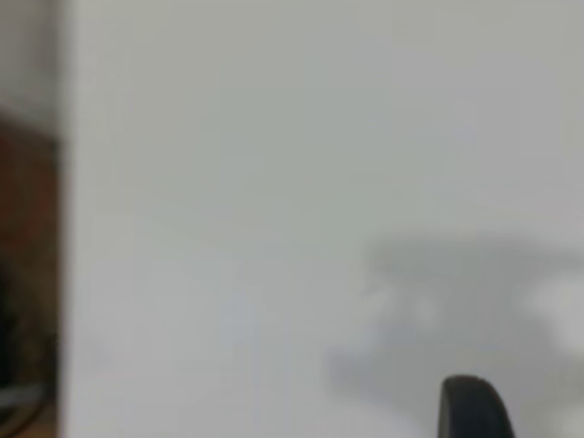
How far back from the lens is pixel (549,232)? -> Depth: 50.0 cm.
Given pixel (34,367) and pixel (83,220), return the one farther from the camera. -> The more distant is pixel (34,367).
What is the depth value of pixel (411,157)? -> Roughly 52.9 cm.
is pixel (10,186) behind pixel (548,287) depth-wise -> Yes
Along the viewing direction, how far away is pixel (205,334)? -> Depth: 55.2 cm.
